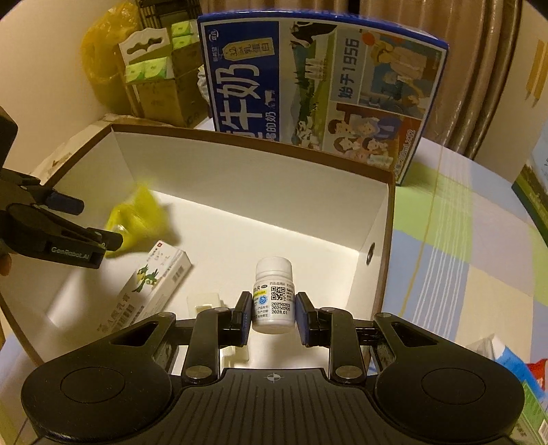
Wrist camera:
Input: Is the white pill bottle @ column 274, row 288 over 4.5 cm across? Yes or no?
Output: no
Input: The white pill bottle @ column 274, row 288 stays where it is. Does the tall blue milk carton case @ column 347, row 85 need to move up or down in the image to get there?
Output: down
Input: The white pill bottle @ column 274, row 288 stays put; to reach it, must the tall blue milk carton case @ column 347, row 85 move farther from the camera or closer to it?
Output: closer
